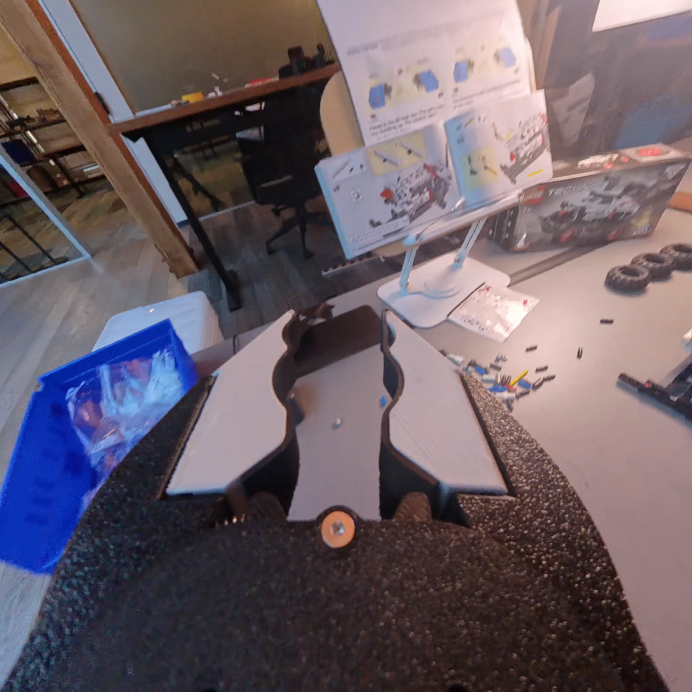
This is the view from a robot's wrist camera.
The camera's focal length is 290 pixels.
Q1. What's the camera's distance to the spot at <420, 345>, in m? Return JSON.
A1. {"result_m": 0.110}

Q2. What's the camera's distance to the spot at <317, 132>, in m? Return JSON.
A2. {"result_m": 1.934}

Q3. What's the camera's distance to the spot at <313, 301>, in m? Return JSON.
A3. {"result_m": 1.842}

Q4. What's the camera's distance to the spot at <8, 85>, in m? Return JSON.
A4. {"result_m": 3.976}

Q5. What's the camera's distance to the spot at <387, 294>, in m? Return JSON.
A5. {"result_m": 0.608}

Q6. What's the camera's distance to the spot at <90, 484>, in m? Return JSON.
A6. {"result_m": 0.423}

